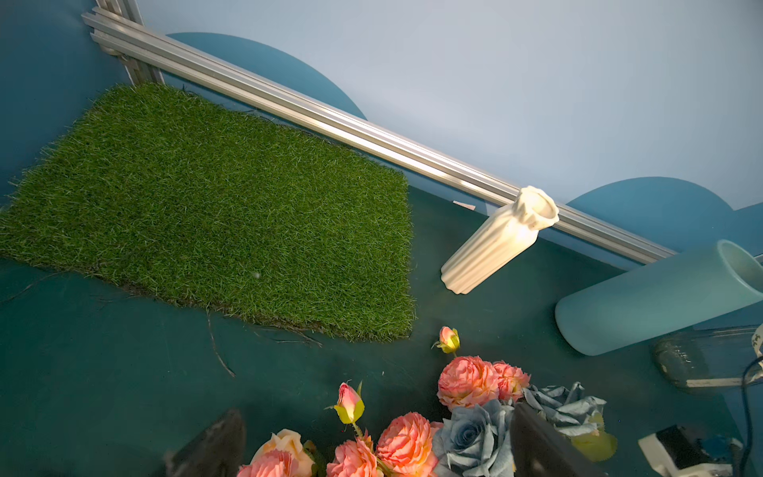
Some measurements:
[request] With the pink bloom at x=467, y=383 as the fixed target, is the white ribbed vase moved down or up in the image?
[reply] Down.
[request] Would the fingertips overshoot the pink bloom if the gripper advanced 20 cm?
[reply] Yes.
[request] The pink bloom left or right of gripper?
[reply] Right.
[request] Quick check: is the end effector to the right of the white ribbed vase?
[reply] No.
